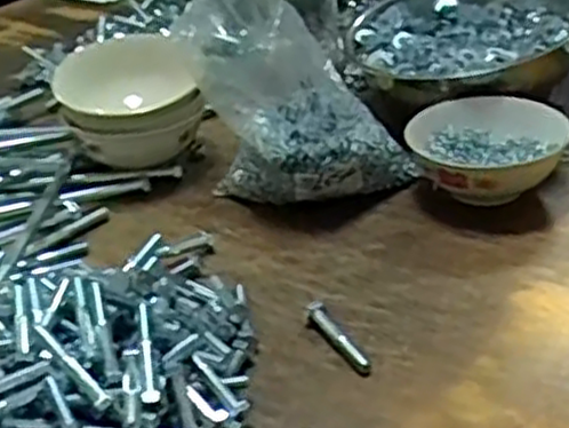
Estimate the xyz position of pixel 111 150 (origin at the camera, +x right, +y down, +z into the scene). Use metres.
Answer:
(-0.163, -0.060, 0.798)

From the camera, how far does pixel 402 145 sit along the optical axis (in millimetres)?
772

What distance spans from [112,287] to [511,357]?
0.27m

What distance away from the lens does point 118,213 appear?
782mm

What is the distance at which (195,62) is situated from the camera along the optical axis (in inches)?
29.42

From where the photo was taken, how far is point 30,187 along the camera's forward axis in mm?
811

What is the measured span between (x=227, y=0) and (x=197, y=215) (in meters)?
0.20

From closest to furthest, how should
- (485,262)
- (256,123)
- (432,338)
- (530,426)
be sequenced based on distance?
(530,426) < (432,338) < (485,262) < (256,123)

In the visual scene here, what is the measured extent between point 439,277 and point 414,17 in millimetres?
409

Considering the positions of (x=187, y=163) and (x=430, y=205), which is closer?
(x=430, y=205)

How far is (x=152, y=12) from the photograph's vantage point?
1.15 metres

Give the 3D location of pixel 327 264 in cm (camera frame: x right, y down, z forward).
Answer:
(3.4, 4.1, 68.3)

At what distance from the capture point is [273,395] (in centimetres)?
55.7

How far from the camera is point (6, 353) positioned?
51.5 centimetres

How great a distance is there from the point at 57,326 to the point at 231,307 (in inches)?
4.96

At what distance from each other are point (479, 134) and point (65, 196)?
38.4cm

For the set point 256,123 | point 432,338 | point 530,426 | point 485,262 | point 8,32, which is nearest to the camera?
point 530,426

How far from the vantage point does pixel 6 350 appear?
515 mm

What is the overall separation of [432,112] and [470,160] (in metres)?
0.06

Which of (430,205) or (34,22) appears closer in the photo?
(430,205)

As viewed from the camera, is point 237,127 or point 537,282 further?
point 237,127

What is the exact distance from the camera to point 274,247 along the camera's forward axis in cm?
70.7

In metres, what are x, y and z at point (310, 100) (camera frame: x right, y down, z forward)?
(0.022, -0.099, 0.740)
